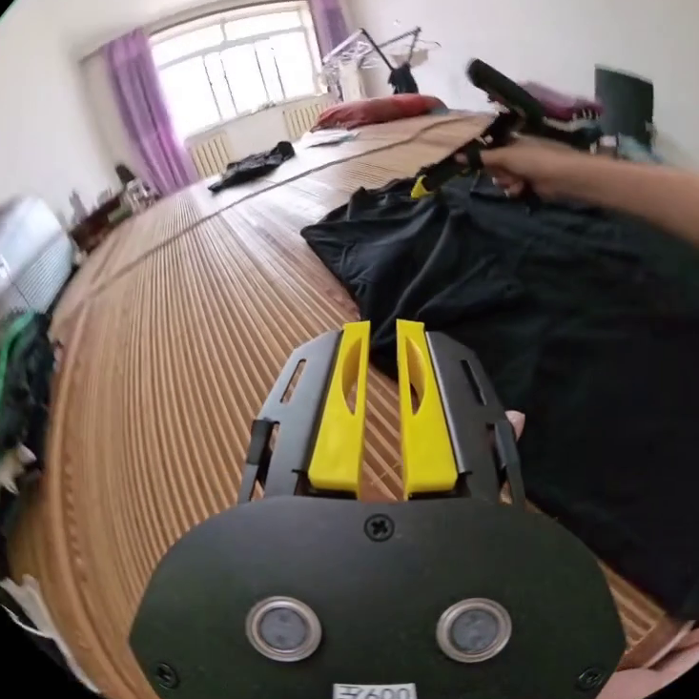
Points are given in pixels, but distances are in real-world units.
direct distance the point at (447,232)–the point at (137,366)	60.7 cm
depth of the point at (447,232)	43.2 cm
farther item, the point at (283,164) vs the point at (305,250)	The point at (283,164)
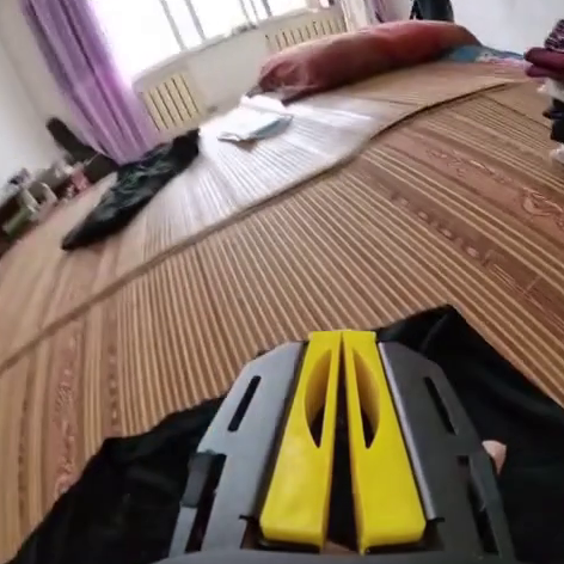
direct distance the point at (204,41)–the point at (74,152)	224.0 cm
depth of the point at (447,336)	33.3 cm
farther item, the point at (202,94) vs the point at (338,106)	The point at (202,94)
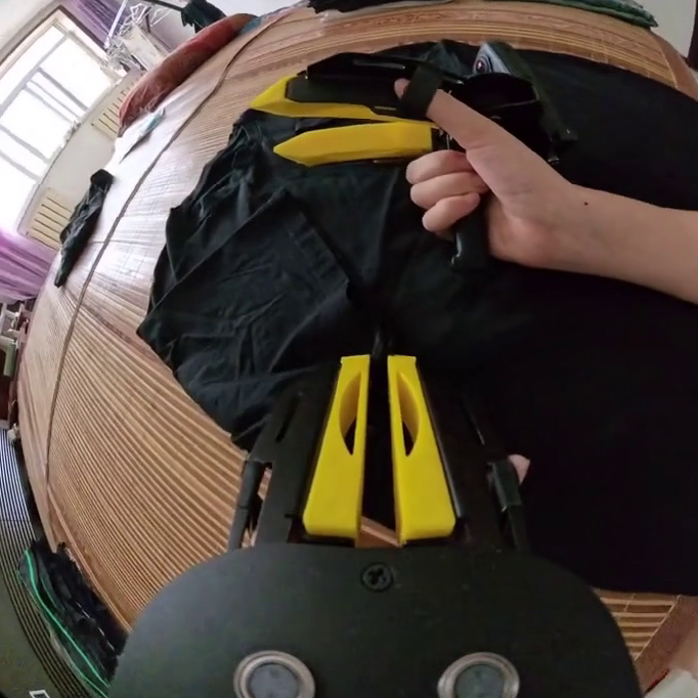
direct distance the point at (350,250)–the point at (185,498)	39.0 cm
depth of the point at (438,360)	24.6 cm
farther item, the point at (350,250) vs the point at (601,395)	The point at (350,250)
